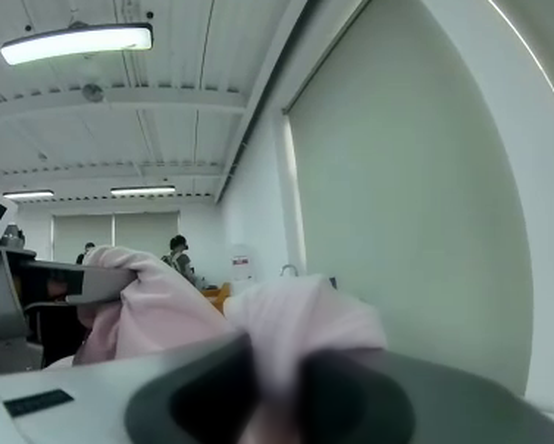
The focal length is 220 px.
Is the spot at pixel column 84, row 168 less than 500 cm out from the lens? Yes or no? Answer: Yes
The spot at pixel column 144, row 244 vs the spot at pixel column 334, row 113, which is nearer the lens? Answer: Comparing the spot at pixel column 144, row 244 and the spot at pixel column 334, row 113, the smaller distance from the camera belongs to the spot at pixel column 334, row 113.
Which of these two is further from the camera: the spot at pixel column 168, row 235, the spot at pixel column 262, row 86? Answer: Of the spot at pixel column 168, row 235 and the spot at pixel column 262, row 86, the camera is farther from the spot at pixel column 168, row 235.
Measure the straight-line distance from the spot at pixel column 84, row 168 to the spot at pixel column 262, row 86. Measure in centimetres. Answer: The distance separating the spot at pixel column 84, row 168 and the spot at pixel column 262, row 86 is roughly 348 cm.
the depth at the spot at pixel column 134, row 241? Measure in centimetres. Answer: The z-distance from the camera to the spot at pixel column 134, row 241 is 447 cm.
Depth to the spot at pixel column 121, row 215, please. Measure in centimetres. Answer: From the viewpoint of this photo, the spot at pixel column 121, row 215 is 444 cm away.
